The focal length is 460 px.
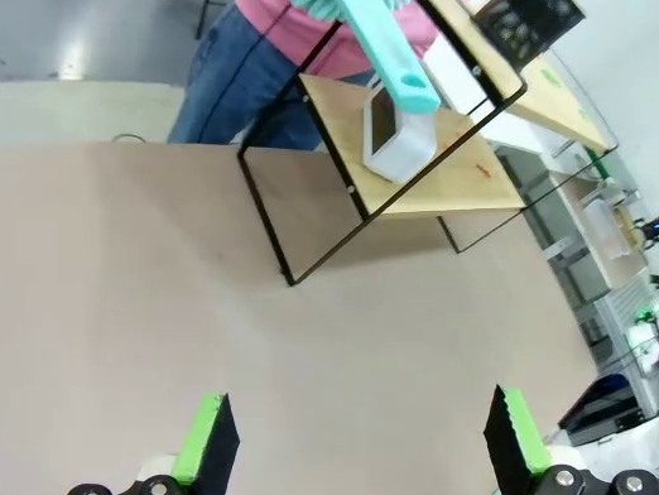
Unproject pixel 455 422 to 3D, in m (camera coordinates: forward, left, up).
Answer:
(0.613, -0.182, -0.252)

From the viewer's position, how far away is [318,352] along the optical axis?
54.2 centimetres

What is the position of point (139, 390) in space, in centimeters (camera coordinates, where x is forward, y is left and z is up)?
(39.3, 18.1, -13.3)

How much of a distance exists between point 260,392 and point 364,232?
32.3 centimetres

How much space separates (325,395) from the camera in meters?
0.51

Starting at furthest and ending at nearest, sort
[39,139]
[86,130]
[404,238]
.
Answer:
[86,130], [39,139], [404,238]

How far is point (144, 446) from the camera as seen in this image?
1.206 feet

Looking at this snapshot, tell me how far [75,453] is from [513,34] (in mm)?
582

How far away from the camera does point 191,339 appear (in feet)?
1.49

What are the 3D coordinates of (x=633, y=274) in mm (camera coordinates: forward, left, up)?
(2004, -1567, -120)

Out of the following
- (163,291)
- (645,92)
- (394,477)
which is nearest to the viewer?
(163,291)

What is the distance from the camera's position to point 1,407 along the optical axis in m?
0.31

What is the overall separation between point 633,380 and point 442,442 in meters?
1.68

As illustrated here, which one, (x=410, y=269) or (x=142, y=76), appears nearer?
(x=410, y=269)

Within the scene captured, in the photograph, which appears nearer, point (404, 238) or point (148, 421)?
point (148, 421)

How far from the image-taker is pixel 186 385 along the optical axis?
42.4 centimetres

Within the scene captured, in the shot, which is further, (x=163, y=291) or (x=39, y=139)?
(x=39, y=139)

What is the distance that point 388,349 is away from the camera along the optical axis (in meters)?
0.61

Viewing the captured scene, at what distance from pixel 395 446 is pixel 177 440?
278mm

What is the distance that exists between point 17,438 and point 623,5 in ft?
12.33

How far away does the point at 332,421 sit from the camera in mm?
502

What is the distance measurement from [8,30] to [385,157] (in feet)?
6.02

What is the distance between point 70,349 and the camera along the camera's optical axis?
1.218 feet
